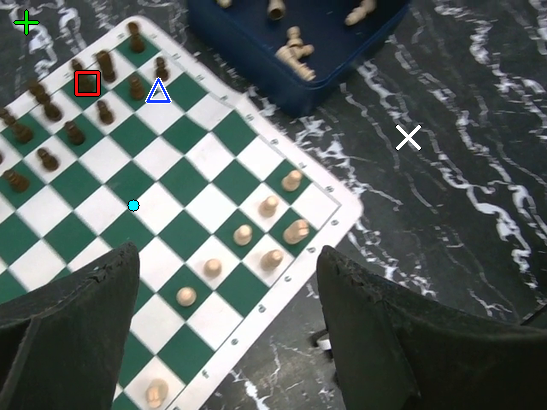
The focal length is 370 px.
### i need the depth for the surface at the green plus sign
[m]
0.375

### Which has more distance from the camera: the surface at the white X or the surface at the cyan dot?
surface at the white X

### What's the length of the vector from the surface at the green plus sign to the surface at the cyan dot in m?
0.246

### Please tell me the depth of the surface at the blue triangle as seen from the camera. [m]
0.380

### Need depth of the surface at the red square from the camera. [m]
0.354

